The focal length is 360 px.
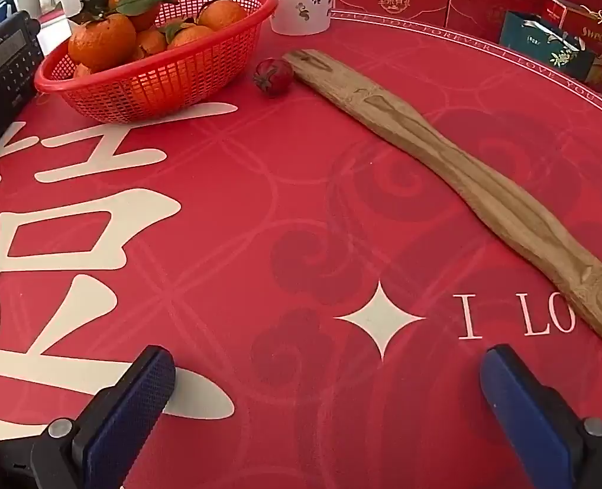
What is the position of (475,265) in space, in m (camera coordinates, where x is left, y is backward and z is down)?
(-0.068, -0.131, 0.008)

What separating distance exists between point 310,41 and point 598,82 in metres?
1.42

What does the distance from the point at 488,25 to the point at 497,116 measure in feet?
3.90

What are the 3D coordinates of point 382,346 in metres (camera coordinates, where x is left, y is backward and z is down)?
(-0.027, -0.115, 0.034)

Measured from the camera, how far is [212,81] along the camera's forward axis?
0.19 m

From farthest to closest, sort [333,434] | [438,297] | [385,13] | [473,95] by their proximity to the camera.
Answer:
[385,13], [473,95], [438,297], [333,434]

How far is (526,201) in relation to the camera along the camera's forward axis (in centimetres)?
13.8

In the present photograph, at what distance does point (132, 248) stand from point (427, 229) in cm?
12.5

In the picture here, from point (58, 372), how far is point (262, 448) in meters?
0.09

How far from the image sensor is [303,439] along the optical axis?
3.89 inches

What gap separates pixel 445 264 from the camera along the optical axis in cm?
13.2

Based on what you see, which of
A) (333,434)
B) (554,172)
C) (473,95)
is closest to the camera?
(333,434)

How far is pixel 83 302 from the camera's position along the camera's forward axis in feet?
0.43

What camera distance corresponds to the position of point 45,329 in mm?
124

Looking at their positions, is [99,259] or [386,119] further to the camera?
[386,119]

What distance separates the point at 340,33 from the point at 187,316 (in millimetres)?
256

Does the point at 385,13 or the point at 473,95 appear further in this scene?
the point at 385,13

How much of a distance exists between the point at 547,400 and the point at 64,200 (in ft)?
0.74

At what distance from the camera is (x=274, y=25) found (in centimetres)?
26.9

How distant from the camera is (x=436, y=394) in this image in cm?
10.4

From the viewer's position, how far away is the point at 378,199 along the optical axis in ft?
0.50

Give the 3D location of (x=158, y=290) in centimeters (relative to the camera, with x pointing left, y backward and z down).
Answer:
(5.6, -13.3, 1.7)
